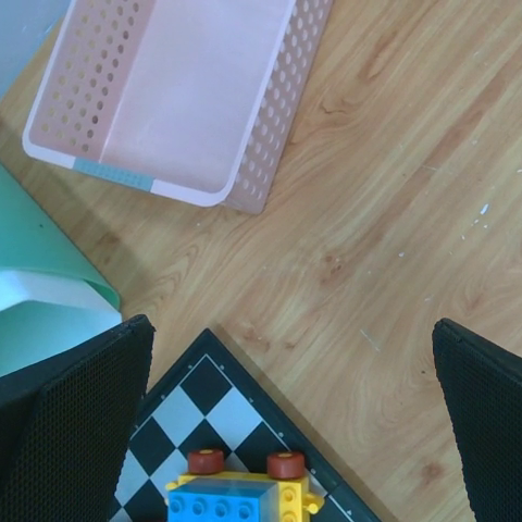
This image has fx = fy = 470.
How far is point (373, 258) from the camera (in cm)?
37.4
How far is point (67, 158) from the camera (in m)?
0.379
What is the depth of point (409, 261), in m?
0.365
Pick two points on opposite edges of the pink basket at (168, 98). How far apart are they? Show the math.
Physical size ≈ 21.6 cm
Edge pixels: (57, 40), (294, 113)
Size in pixels = √((294 − 57)² + (113 − 40)²) = 248 px
